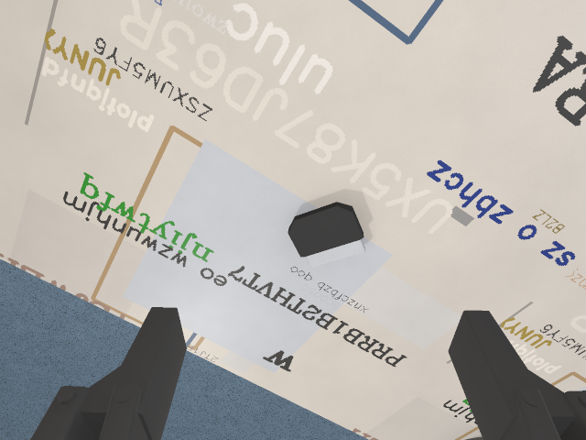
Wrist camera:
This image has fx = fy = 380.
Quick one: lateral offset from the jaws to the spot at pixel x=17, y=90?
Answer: Something like 15.4 centimetres left.
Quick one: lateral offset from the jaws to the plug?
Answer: Something like 1.0 centimetres right.
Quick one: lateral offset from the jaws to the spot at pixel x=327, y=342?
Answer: Something like 1.5 centimetres right.
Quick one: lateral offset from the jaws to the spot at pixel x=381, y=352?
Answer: Something like 5.3 centimetres right.
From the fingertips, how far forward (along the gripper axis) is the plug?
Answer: Roughly 8.4 centimetres.
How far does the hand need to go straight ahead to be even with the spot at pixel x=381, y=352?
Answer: Approximately 8.0 centimetres.
